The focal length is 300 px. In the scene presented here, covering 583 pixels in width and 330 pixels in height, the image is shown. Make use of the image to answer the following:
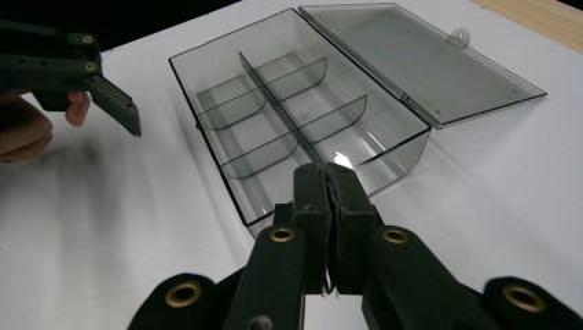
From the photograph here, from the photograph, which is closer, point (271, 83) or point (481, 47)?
point (271, 83)

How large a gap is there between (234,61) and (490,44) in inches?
9.45

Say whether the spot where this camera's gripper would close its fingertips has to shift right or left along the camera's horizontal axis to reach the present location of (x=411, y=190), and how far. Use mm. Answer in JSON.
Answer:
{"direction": "right", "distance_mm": 73}

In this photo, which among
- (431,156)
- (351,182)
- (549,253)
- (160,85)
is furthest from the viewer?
(160,85)

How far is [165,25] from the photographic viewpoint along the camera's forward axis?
40.2cm

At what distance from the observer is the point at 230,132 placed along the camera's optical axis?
0.843ft

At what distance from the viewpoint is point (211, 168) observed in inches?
9.45

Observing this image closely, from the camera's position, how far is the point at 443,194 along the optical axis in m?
0.197

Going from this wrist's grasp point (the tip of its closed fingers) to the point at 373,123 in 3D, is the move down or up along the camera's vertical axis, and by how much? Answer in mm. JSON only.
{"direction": "up", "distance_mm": 40}

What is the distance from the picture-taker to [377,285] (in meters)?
0.067

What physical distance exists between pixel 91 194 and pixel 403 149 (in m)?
0.241

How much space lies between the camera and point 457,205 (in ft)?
0.627

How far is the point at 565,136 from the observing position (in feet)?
0.682

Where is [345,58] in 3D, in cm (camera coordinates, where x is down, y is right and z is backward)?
(-8.2, 4.2, -23.0)

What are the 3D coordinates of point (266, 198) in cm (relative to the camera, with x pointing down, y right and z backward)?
(2.4, -1.8, -21.5)

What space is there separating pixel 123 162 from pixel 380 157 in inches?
8.45

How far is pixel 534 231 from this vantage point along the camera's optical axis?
0.573ft

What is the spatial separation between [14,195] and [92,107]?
10.5 centimetres

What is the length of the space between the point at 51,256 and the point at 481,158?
12.41 inches

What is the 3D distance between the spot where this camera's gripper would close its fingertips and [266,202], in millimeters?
106

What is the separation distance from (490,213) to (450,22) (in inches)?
8.50

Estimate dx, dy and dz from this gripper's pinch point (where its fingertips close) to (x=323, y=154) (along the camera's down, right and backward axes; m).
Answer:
(-0.014, 0.016, -0.117)

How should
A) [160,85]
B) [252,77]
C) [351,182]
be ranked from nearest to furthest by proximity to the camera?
[351,182] < [252,77] < [160,85]

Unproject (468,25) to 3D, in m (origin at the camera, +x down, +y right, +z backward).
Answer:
(-0.140, 0.178, -0.298)

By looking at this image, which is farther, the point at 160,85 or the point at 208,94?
the point at 160,85

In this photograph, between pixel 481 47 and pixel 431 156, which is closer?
pixel 431 156

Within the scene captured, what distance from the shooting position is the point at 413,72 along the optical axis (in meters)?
0.269
